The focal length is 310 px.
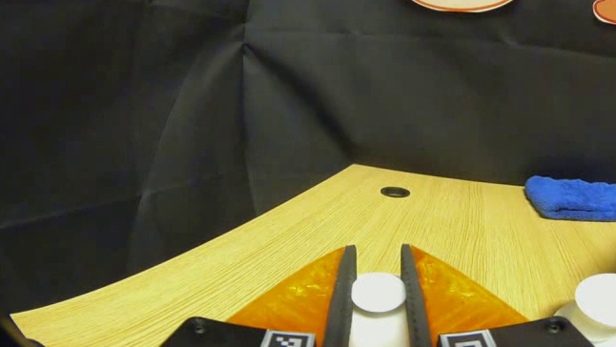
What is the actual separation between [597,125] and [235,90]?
78.8cm

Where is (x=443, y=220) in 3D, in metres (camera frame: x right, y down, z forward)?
(0.207, 0.090, 0.440)

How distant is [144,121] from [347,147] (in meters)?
0.458

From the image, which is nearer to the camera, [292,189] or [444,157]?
[444,157]

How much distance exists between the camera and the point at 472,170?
0.599 metres

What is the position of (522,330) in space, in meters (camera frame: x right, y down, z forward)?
(0.057, 0.058, 0.063)

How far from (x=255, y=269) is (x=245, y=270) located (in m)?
0.010

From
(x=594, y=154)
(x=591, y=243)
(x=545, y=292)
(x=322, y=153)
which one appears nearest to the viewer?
(x=545, y=292)

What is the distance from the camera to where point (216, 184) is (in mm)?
665

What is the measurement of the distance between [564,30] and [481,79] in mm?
216

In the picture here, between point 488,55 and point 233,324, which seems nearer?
point 233,324

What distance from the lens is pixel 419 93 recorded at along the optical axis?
583 mm

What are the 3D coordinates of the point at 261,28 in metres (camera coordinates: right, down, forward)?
(-0.122, -0.371, 0.628)

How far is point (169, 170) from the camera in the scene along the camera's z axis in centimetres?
54.2

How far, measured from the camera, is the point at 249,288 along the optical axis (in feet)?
0.871

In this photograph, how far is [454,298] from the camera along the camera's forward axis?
9.7 centimetres

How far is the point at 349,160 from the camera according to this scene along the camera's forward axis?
74.2cm

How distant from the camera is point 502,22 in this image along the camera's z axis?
1.397 feet

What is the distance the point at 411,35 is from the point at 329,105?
0.256 metres

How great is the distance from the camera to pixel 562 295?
211 millimetres

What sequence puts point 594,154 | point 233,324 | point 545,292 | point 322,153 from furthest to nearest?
point 322,153, point 594,154, point 545,292, point 233,324

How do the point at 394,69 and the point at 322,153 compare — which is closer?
the point at 394,69

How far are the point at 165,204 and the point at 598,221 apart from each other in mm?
781
